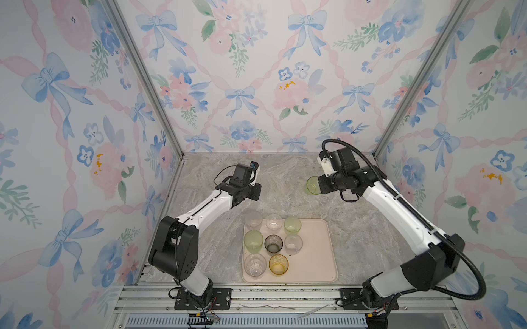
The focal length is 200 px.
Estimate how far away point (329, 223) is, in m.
0.964
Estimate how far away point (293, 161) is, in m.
1.220
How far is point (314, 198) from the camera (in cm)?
105.5
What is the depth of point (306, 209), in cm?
101.0
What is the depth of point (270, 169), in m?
1.174
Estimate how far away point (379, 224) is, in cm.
96.0
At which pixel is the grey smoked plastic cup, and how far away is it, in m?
(273, 243), 0.878 m
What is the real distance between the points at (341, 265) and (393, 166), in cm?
64.6
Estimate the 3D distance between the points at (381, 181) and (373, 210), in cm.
56.6
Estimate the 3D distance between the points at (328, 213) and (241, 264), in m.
0.468
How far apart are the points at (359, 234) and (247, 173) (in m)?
0.597
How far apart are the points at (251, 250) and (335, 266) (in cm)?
34.8
